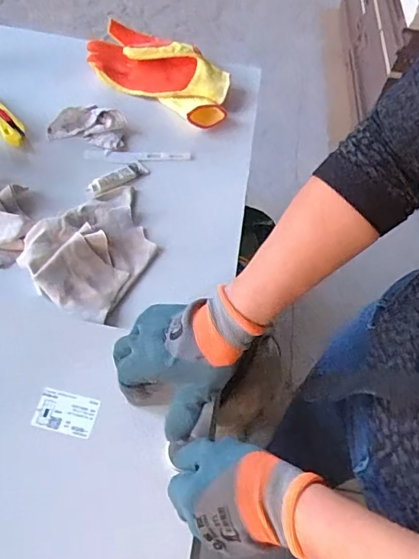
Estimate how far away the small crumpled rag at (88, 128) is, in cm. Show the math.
Edges: (46, 128), (124, 144)
Real size ≈ 12.4 cm
Apparent size = √((124 − 46)² + (144 − 128)²) = 80 px
Focal length ≈ 460 px
Distance from the camera = focal length × real size ÷ apparent size = 460 × 12.4 ÷ 80 = 71.3 cm
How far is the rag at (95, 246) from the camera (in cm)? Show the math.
Edges: (131, 187), (45, 297)
Real size ≈ 18.3 cm
Apparent size = √((131 − 45)² + (297 − 187)²) = 140 px
Distance from the camera = focal length × real size ÷ apparent size = 460 × 18.3 ÷ 140 = 60.1 cm
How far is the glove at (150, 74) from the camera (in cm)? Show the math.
Edges: (86, 47), (226, 111)
Real size ≈ 26.6 cm
Apparent size = √((226 − 86)² + (111 − 47)²) = 154 px
Distance from the camera = focal length × real size ÷ apparent size = 460 × 26.6 ÷ 154 = 79.5 cm
